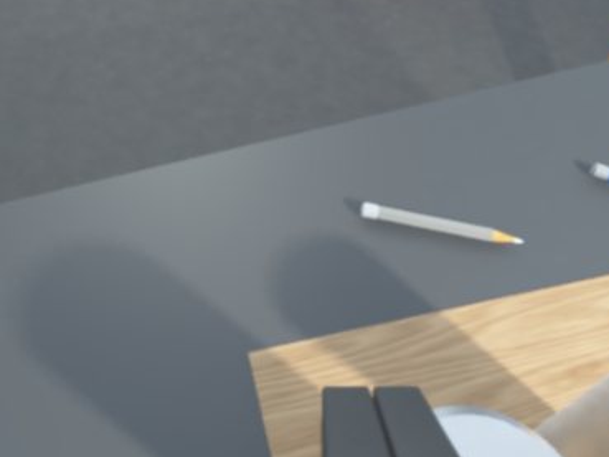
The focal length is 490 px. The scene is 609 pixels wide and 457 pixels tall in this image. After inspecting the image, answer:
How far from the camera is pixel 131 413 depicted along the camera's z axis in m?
0.249

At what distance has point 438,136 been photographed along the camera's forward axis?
15.48 inches

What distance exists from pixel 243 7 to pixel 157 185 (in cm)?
176.5

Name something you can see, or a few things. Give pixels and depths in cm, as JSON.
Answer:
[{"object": "pencil", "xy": [434, 223], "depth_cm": 33.3}]

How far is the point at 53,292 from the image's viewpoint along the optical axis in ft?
0.925

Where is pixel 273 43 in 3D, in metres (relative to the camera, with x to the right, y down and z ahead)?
(-0.113, -0.663, 1.795)

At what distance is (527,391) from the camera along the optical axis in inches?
11.07

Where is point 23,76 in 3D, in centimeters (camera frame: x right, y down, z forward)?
(-89.4, -48.2, 156.1)

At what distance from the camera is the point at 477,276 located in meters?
0.323

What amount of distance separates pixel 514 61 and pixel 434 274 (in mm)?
1842

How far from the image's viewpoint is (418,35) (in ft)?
6.302

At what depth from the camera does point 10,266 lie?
0.946 ft

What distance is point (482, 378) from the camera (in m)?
0.282

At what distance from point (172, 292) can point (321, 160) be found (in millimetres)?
147
